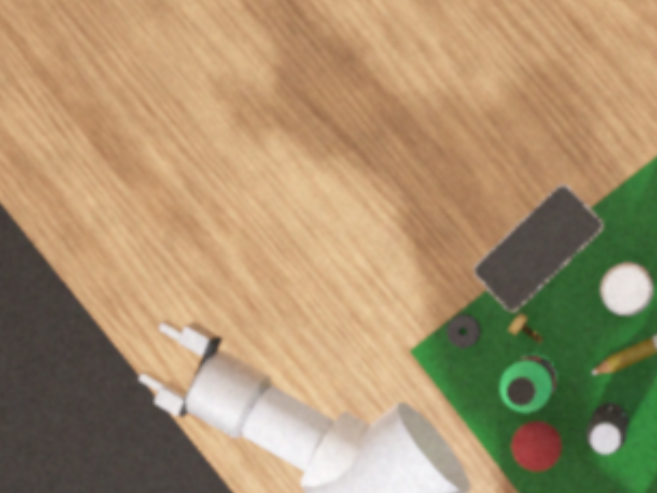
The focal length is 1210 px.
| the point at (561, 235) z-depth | 1.4 m |
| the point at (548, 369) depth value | 1.3 m |
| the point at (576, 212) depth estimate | 1.4 m |
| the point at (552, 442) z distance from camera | 1.3 m |
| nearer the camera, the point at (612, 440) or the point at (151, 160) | The point at (612, 440) |
